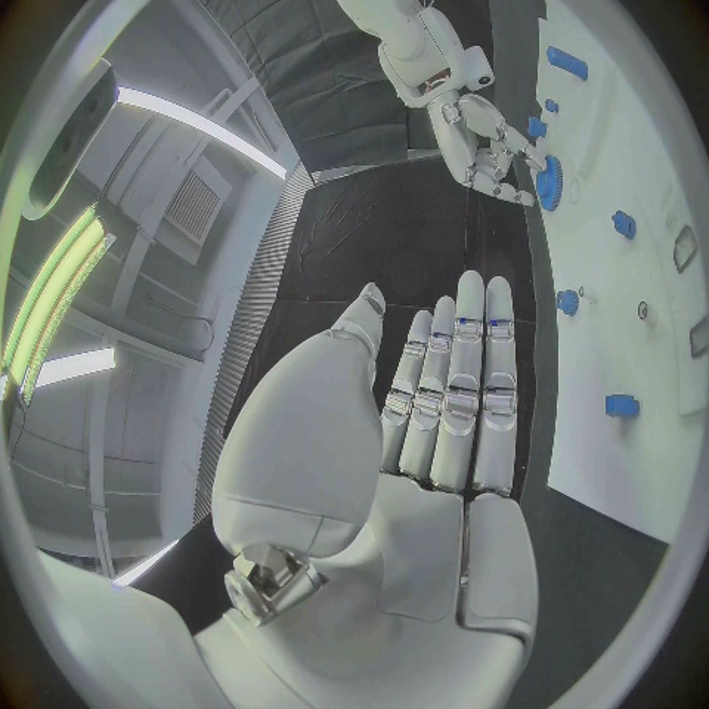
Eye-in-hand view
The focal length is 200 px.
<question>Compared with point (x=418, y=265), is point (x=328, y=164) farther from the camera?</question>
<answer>Yes</answer>
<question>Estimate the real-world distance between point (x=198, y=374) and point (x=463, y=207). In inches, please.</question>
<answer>89.3 in</answer>
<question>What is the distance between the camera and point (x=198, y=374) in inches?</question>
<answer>62.1 in</answer>
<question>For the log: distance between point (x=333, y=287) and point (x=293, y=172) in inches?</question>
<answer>61.0 in</answer>
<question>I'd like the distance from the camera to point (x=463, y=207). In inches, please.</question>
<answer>28.4 in</answer>
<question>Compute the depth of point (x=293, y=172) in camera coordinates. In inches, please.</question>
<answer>66.8 in</answer>
